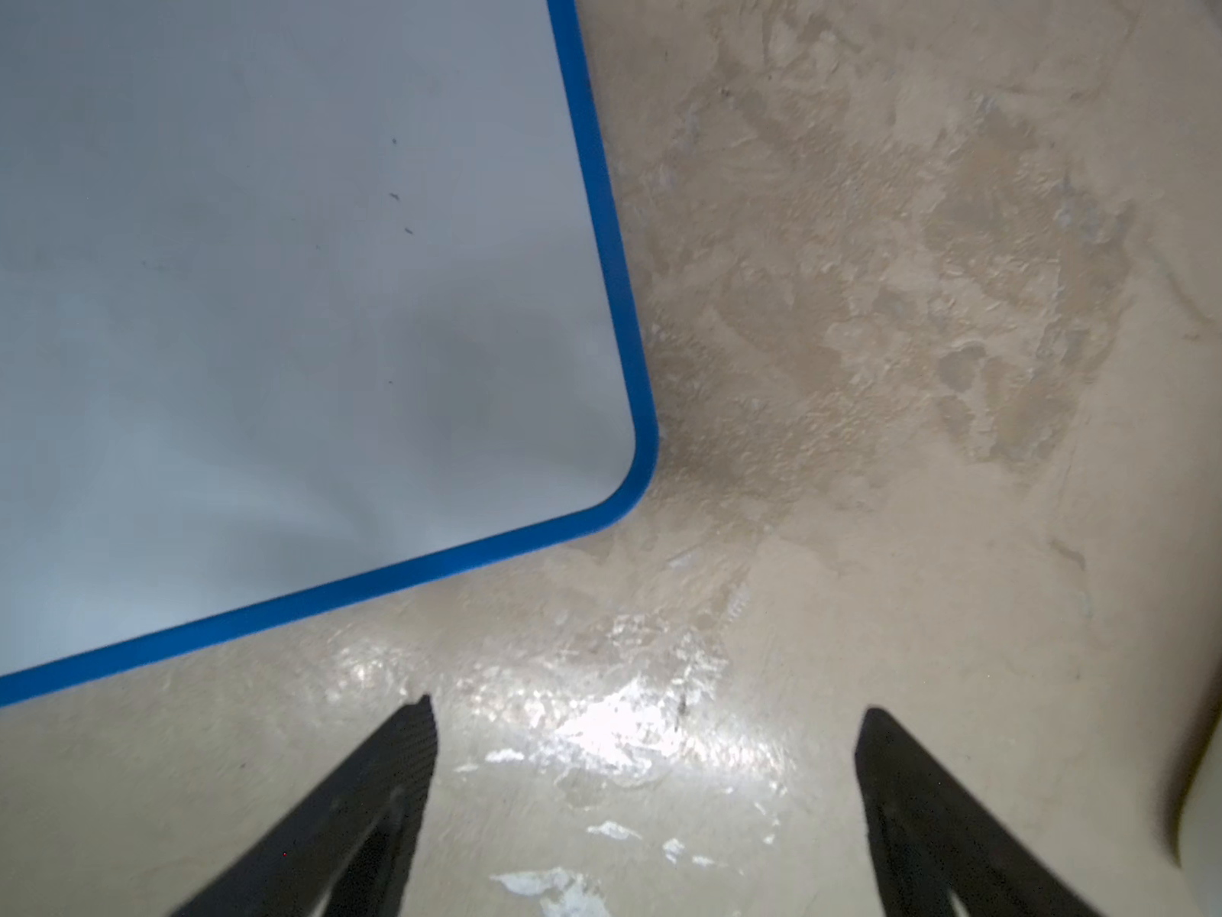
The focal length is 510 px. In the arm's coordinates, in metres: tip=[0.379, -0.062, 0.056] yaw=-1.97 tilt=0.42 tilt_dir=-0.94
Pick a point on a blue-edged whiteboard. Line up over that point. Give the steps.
Blue-edged whiteboard: pixel (292, 364)
Where the gripper would land: (616, 639)
Error right in the picture ≈ -0.068 m
Error up in the picture ≈ 0.065 m
Picture right, in the arm's axes = (cos(yaw), sin(yaw)) = (cos(-1.97), sin(-1.97)) = (-0.389, -0.921)
Picture up, in the arm's axes = (-sin(yaw), cos(yaw)) = (0.921, -0.389)
Move = error right × picture right + error up × picture up = -0.068 × (-0.389, -0.921) + 0.065 × (0.921, -0.389) = (0.086, 0.037) m
Target = tip + move = (0.379, -0.062) + (0.086, 0.037) = (0.465, -0.025) m
Length of the move = √(0.086² + 0.037²) = 0.094 m
Lined up before moving (within 0.02 m)? 0.094 ≥ 0.02, so no
